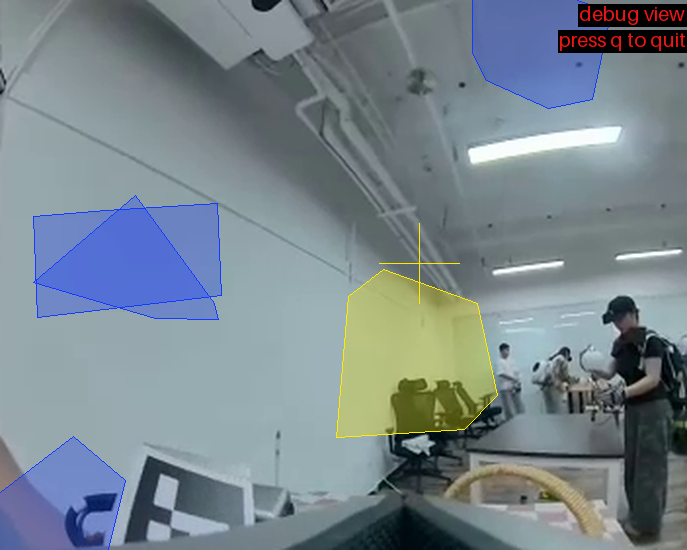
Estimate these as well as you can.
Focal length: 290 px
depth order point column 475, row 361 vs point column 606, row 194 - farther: point column 475, row 361
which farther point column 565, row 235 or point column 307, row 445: point column 565, row 235
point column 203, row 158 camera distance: 1.58 m
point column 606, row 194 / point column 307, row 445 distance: 4.94 m
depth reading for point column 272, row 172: 2.05 m
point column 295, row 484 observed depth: 1.56 m
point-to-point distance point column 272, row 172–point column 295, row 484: 2.04 m
